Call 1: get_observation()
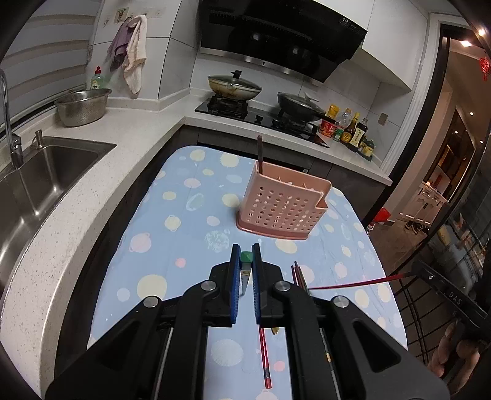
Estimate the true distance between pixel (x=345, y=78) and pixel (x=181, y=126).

1294 mm.

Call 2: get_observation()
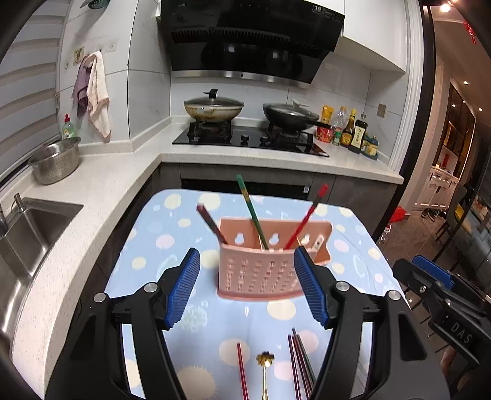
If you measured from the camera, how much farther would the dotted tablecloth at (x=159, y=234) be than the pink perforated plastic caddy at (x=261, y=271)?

155 mm.

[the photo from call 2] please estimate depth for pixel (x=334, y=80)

1062 mm.

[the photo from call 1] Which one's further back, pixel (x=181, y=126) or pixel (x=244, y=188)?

Pixel (x=181, y=126).

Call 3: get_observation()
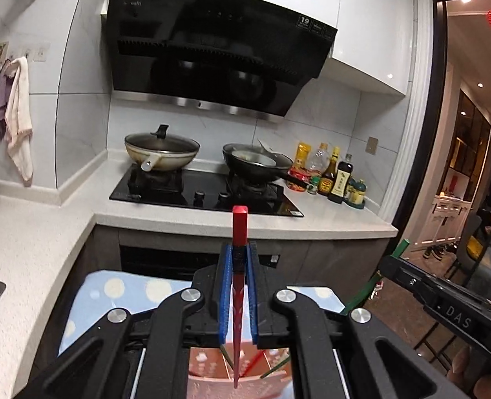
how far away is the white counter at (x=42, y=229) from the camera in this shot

494 mm.

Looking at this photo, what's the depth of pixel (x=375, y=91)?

1182 mm.

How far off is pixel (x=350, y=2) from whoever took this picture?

726 mm.

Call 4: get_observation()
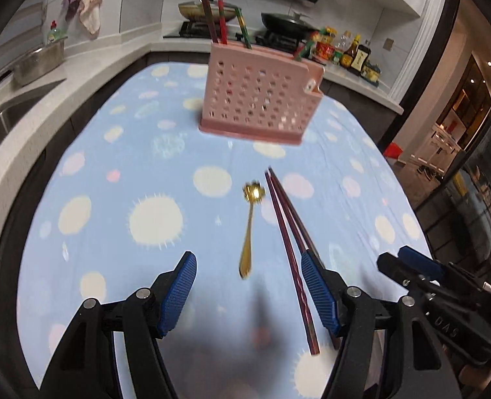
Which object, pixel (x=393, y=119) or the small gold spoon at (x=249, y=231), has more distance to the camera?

Pixel (x=393, y=119).

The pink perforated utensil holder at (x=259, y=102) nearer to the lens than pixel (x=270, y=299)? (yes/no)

No.

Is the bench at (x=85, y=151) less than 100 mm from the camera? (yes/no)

No.

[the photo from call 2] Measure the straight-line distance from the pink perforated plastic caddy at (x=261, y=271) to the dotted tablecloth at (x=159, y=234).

278 mm.

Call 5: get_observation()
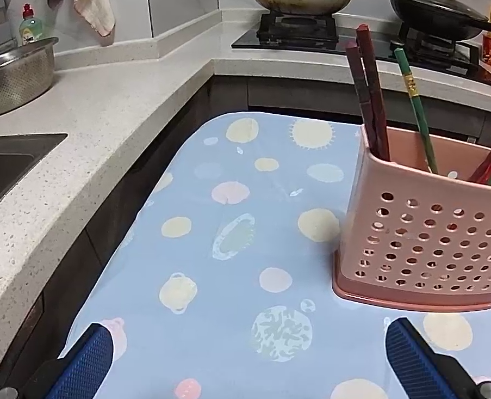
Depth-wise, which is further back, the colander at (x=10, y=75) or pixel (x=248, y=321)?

The colander at (x=10, y=75).

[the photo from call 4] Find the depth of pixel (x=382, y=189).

339 mm.

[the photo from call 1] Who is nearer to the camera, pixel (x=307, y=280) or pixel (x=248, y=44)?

Pixel (x=307, y=280).

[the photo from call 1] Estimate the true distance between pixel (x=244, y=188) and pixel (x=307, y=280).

304 mm.

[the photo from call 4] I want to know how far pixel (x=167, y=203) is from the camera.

217 mm.

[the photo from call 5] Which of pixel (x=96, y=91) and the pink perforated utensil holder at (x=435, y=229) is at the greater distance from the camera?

Pixel (x=96, y=91).

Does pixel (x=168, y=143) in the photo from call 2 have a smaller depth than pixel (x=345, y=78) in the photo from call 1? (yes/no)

Yes.

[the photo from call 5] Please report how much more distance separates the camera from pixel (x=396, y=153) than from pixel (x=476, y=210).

56 mm.

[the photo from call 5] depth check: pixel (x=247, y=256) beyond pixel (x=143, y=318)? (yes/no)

Yes.

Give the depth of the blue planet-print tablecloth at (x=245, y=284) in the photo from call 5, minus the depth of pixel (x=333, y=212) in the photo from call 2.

-272 mm.

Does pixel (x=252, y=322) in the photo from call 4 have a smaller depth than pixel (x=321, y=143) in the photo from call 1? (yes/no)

Yes.

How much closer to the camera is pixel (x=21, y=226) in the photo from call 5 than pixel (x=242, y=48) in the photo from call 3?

507 mm.

